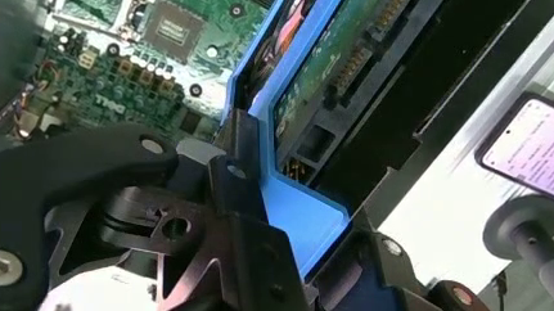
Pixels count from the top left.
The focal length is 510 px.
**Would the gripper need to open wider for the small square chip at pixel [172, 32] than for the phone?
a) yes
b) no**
b

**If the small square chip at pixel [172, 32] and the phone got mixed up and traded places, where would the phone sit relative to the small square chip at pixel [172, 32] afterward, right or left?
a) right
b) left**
b

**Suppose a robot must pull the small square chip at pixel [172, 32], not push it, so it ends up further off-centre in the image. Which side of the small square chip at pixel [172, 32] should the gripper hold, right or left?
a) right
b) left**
b

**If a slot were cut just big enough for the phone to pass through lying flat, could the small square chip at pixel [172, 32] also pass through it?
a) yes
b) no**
a

